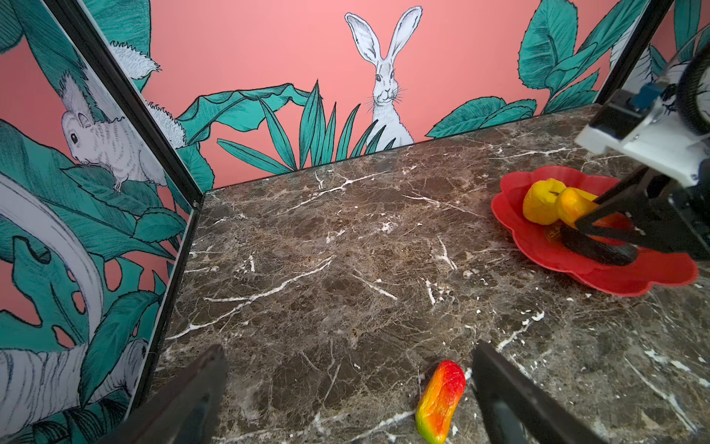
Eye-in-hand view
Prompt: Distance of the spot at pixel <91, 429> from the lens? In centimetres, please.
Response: Roughly 31.7 cm.

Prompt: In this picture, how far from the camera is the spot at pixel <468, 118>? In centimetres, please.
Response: It's 70.5 cm away.

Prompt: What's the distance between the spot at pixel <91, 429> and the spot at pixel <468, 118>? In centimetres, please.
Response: ~92.3 cm

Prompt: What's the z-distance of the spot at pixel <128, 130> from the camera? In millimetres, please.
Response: Maybe 492 mm.

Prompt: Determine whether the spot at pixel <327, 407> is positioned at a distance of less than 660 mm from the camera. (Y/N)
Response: Y

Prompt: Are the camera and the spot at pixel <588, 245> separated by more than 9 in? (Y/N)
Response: Y

